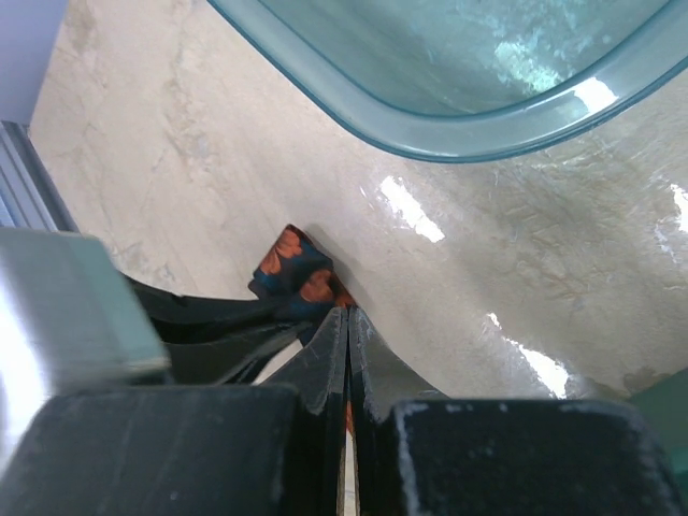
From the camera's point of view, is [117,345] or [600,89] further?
[600,89]

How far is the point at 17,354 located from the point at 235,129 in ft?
0.789

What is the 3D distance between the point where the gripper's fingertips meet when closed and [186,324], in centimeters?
6.7

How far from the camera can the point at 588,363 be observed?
182 mm

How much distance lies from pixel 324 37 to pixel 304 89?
0.109 feet

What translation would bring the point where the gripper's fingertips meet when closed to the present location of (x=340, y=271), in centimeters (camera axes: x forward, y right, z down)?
(9.8, -0.6, -1.4)

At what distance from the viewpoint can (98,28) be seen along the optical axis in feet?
1.176

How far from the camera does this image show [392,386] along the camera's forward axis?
0.081 meters

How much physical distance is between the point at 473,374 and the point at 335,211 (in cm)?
11.6

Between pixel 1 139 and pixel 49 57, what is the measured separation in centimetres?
12.5

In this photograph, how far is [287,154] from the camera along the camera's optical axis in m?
0.260

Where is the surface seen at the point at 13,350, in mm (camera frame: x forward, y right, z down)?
(66, -54, 14)

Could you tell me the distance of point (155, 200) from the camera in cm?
33.7

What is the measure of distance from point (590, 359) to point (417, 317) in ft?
0.269

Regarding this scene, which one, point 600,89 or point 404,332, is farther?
point 404,332

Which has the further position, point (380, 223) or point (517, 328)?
point (380, 223)

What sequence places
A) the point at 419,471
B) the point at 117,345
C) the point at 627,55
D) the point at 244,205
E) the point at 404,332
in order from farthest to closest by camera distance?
the point at 244,205 > the point at 404,332 > the point at 627,55 > the point at 117,345 > the point at 419,471

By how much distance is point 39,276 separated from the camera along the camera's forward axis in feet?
0.252

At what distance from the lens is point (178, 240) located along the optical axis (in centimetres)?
32.6

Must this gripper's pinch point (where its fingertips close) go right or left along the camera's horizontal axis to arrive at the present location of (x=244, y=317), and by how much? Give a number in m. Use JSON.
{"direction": "left", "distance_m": 0.049}

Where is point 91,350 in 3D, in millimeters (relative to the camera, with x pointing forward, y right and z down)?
(72, -45, 15)

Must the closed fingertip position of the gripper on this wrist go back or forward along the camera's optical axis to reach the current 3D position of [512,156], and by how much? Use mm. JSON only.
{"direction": "back", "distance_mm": 31}

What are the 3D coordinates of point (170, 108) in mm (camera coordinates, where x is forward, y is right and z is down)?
(317, -137, -118)

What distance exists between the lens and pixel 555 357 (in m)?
0.189

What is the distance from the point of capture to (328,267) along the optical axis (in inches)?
9.22

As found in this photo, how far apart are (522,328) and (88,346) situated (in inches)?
6.93

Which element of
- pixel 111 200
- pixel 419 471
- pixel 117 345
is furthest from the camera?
pixel 111 200
